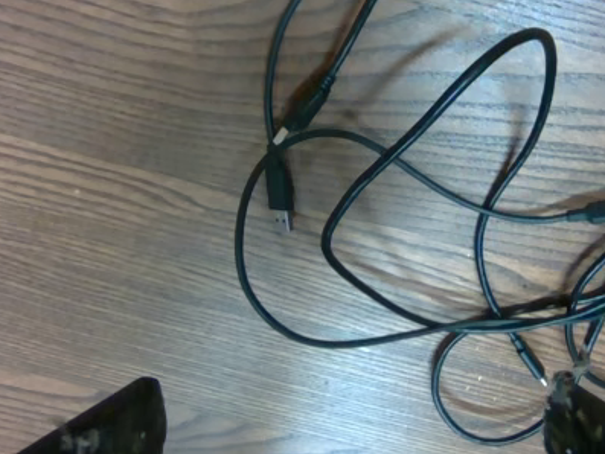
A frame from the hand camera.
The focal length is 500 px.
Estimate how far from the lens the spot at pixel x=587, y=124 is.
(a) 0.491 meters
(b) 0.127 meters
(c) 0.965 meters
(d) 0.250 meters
(d) 0.250 meters

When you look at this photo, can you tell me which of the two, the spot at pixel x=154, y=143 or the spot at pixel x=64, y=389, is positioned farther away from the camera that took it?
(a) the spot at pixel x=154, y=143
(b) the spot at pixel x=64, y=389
(b) the spot at pixel x=64, y=389

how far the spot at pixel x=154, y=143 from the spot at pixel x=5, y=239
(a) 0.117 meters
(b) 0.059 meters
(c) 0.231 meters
(a) 0.117 meters

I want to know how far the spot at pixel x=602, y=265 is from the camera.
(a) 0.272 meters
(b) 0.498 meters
(a) 0.272 meters

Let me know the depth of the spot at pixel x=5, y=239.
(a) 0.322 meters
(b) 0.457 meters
(a) 0.322 meters

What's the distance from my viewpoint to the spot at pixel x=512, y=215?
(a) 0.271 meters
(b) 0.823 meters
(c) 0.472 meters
(a) 0.271 meters

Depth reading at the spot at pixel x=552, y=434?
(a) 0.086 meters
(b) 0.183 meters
(a) 0.086 meters

